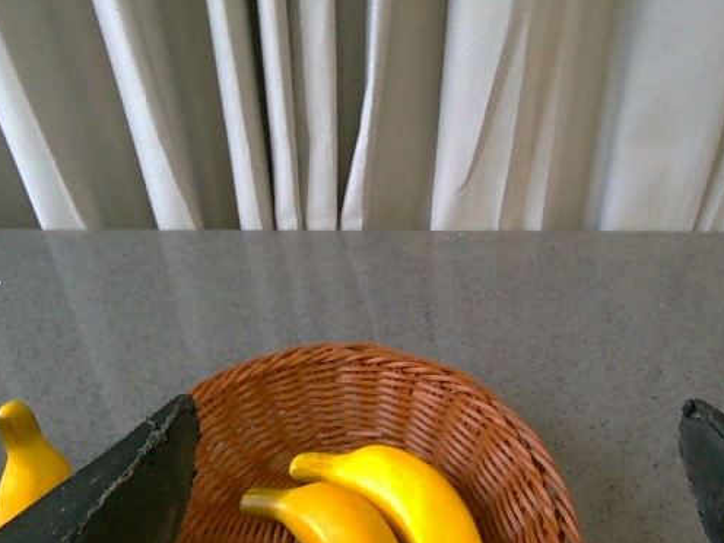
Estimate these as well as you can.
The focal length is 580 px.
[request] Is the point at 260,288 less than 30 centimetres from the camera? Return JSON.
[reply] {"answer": false}
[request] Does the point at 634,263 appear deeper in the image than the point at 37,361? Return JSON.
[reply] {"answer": true}
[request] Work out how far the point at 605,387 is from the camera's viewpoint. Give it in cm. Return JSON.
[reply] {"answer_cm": 42.8}
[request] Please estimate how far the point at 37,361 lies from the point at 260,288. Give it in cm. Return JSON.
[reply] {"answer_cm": 19.5}
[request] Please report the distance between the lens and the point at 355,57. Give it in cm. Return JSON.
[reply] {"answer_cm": 55.4}
